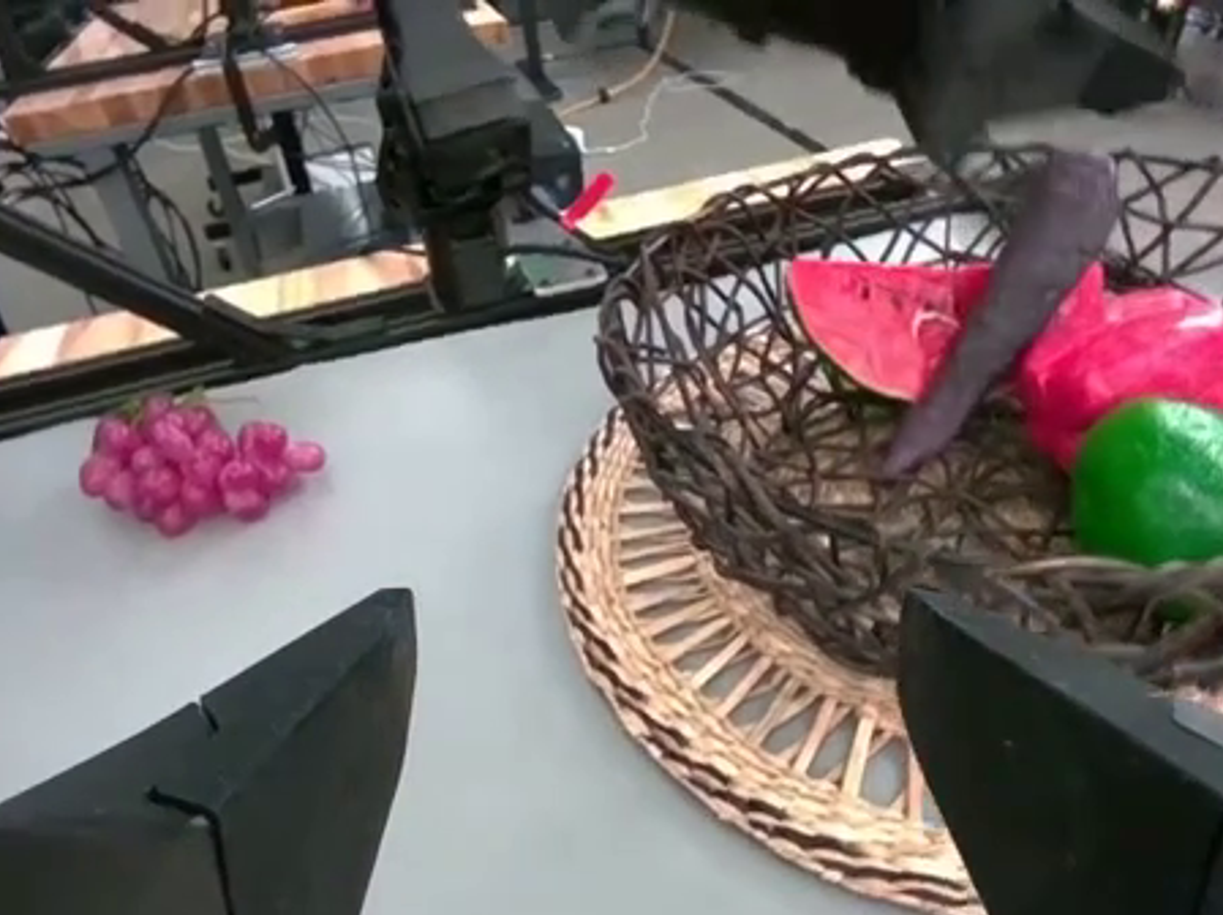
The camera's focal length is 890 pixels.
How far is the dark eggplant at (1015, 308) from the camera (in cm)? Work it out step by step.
Real span ≈ 13.3 cm
Edge pixels: (949, 442), (1092, 154)
Span in pixels = √((1092 - 949)² + (442 - 154)²) = 322 px
Depth = focal length × real span / span in pixels = 890 × 13.3 / 322 = 36.8 cm
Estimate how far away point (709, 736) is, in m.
0.32
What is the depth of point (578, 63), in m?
3.84
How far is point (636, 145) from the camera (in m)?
3.21
